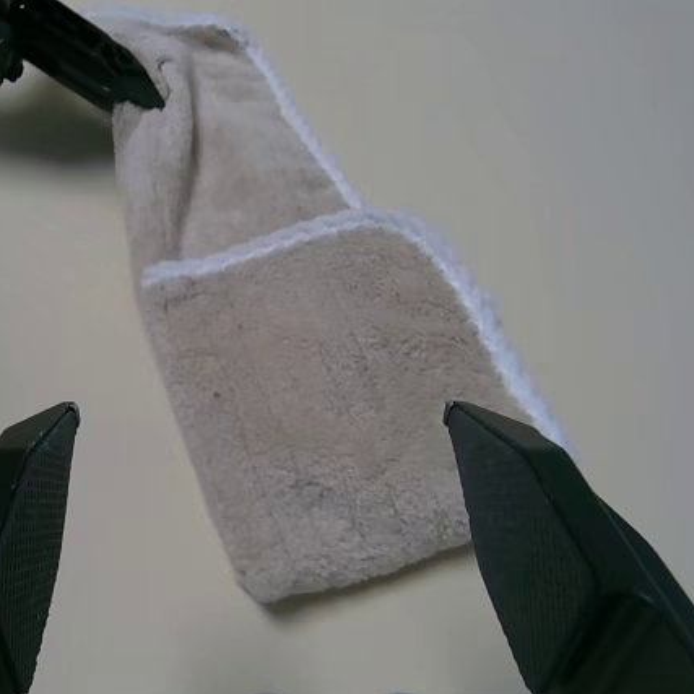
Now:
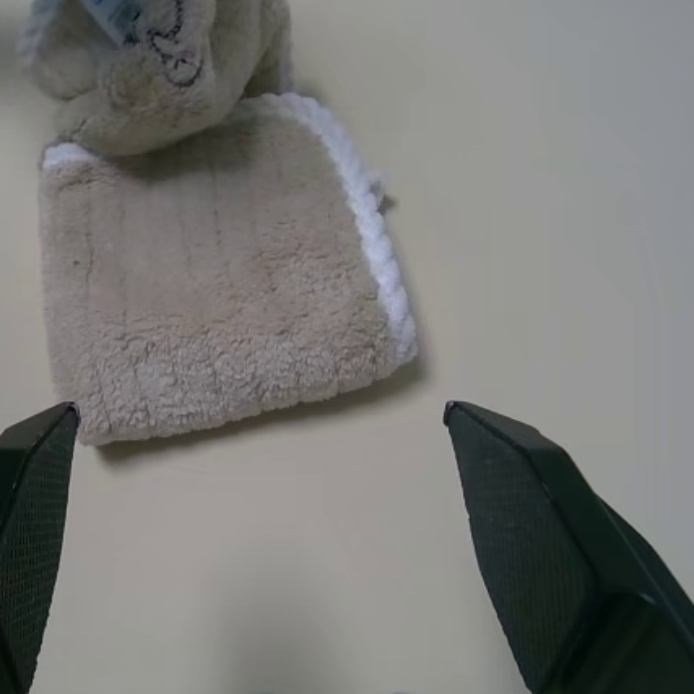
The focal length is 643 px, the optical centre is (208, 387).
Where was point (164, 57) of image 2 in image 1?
moved
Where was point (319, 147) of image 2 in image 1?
moved
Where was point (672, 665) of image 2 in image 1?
on the gripper
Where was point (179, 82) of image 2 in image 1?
moved
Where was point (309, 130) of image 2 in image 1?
moved
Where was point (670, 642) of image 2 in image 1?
on the gripper
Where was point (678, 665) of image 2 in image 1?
on the gripper
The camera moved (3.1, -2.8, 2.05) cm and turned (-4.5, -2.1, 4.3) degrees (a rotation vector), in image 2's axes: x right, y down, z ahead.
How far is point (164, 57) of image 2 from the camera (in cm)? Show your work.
Same point in image 1: it moved, so can't triangulate
Depth by eye ≈ 22.5 cm
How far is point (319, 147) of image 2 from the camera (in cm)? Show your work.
Same point in image 1: it moved, so can't triangulate
Depth by eye ≈ 24.2 cm
